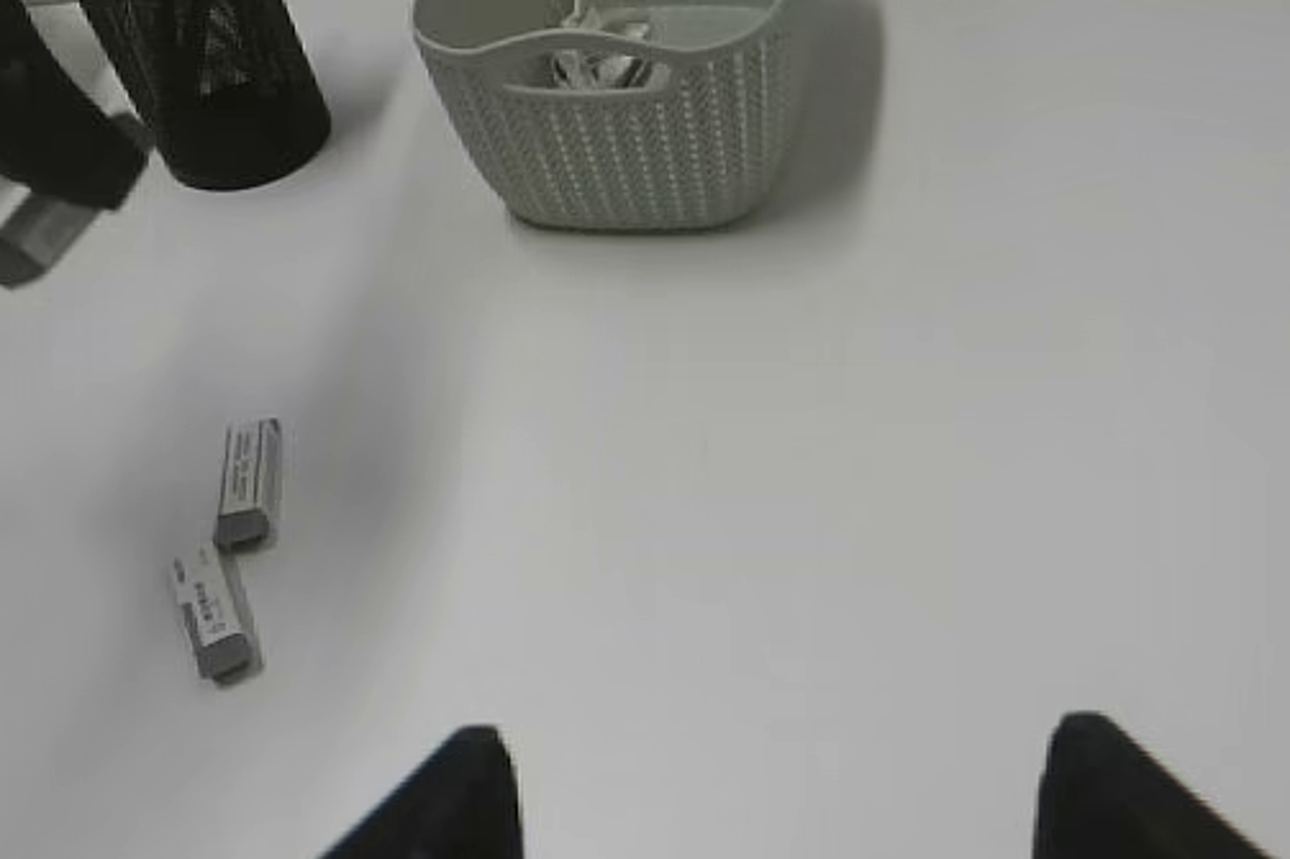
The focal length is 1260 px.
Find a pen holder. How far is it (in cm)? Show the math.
Position in the image: (211, 62)
Edges: (133, 101), (295, 35)
Span in pixels = √((295 - 133)² + (101 - 35)²) = 175 px
True span ≈ 7.5 cm
Depth = focal length · true span / span in pixels = 1260 · 7.5 / 175 = 54.0 cm
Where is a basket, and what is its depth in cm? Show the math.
Position in the image: (678, 152)
Edges: (447, 108), (796, 108)
Span in pixels = 796 - 447 = 349 px
True span ≈ 13.7 cm
Depth = focal length · true span / span in pixels = 1260 · 13.7 / 349 = 49.5 cm
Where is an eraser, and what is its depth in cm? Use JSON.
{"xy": [252, 485], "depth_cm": 44.6}
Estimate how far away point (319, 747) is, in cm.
38.8
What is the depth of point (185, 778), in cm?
38.5
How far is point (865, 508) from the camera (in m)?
0.429
